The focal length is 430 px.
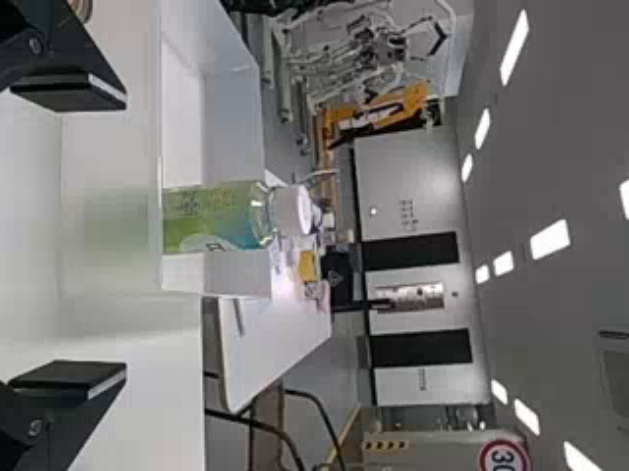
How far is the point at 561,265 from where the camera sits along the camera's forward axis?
4403 millimetres

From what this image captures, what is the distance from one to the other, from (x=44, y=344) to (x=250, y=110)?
1.327 ft

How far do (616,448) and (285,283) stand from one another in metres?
3.867

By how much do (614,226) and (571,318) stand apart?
1382 mm

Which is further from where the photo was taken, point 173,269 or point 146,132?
point 173,269

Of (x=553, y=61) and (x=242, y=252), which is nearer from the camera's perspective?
(x=242, y=252)

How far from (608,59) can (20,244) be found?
3.930 m

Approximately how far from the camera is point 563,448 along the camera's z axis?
480.8cm

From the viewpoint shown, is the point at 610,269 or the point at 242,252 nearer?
the point at 242,252

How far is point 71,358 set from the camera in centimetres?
33.3

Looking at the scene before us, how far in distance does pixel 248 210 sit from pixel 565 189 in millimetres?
4544

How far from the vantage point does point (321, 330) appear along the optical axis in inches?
70.05

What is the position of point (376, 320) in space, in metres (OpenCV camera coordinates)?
(1.239, 1.717, 8.562)

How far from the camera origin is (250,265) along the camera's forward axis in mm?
568

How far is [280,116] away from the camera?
13.780 feet

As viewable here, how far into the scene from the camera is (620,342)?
333.3cm

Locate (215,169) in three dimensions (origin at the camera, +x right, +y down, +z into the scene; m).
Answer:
(-0.139, -0.092, 0.599)

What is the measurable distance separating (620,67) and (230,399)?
138.38 inches

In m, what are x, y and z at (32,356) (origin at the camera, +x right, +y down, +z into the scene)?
(-0.199, 0.086, 0.301)

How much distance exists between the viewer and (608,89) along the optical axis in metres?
3.165

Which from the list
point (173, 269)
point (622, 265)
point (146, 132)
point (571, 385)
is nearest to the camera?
point (146, 132)

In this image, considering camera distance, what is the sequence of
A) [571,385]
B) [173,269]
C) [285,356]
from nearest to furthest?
[173,269] < [285,356] < [571,385]

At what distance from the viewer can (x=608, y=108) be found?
10.473 feet
